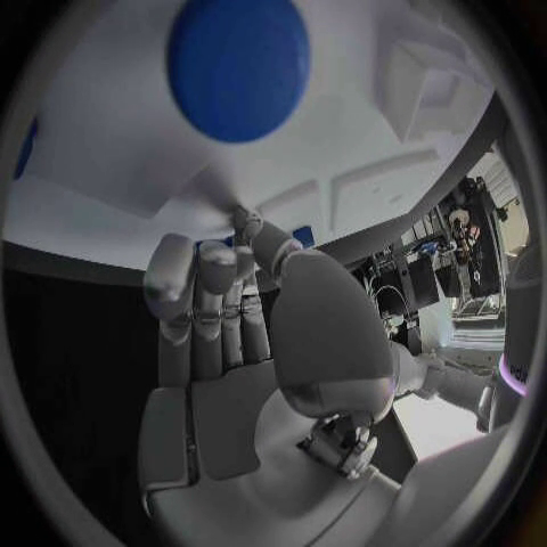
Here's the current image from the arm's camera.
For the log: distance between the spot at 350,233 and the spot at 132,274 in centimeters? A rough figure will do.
35 centimeters
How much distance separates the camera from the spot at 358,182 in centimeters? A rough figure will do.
11 centimeters
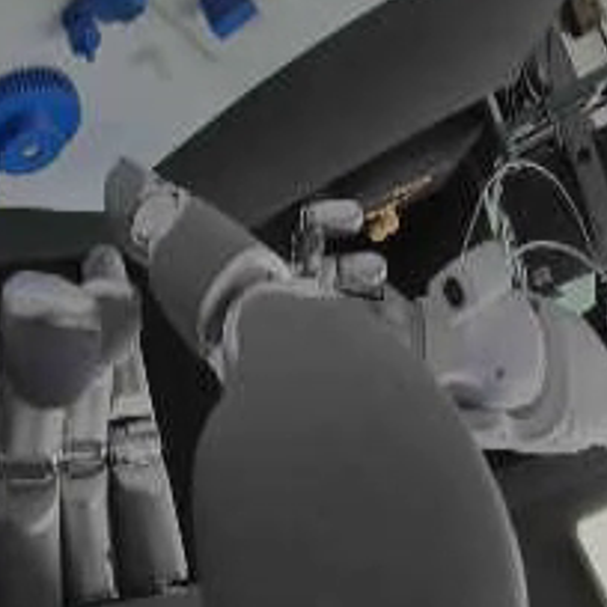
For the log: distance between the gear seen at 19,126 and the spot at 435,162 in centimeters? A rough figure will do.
154 centimeters
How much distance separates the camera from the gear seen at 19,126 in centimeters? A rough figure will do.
15 centimeters
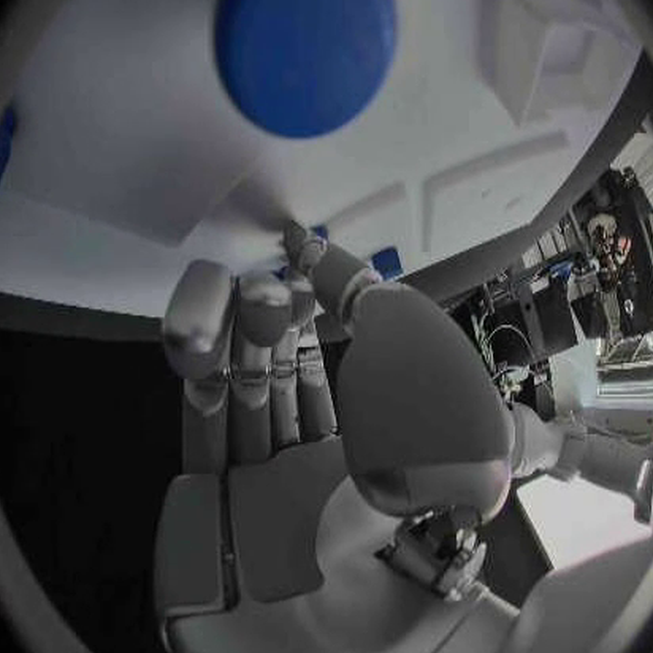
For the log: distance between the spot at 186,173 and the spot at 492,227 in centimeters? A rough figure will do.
26 centimeters
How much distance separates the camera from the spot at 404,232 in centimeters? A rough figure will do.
15 centimeters
